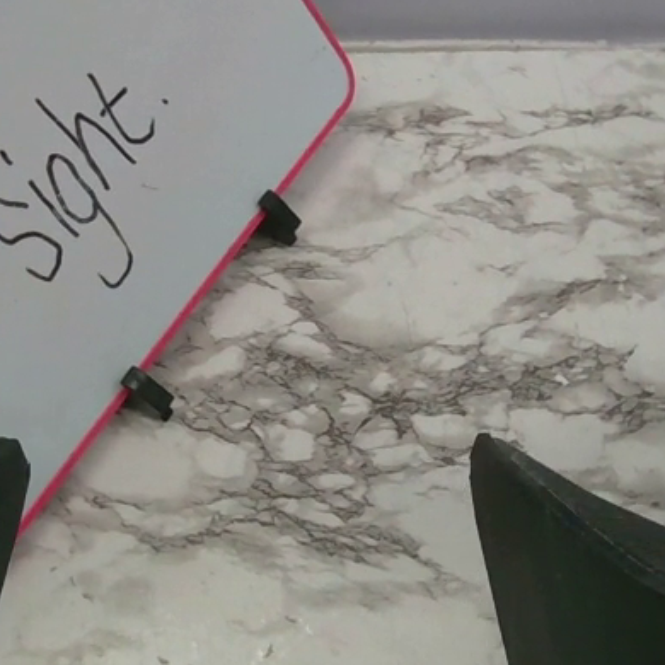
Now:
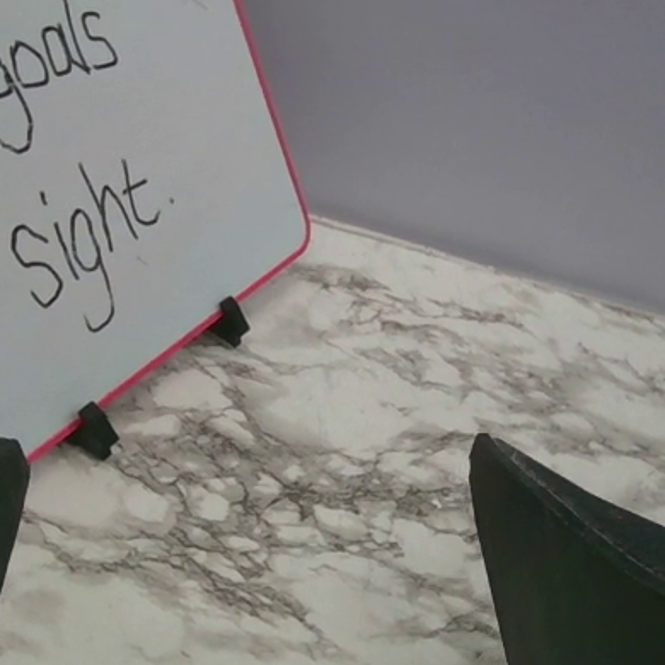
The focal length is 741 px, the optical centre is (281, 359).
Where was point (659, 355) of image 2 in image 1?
out of view
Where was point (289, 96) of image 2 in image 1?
out of view
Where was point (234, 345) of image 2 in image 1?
[289, 242]
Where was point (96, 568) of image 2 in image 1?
[181, 543]
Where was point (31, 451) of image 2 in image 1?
[83, 436]
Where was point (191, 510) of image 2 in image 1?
[272, 454]
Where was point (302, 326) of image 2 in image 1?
[368, 193]
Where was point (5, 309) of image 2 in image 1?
[4, 298]
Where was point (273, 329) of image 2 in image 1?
[335, 208]
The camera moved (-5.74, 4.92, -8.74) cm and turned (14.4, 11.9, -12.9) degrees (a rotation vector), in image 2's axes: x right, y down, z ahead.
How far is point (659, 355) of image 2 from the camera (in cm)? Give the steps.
Same point in image 1: out of view, so can't triangulate
Depth by eye ≈ 76.5 cm
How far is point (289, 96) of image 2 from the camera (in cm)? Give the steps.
Same point in image 1: out of view, so can't triangulate
Depth by eye ≈ 66.5 cm
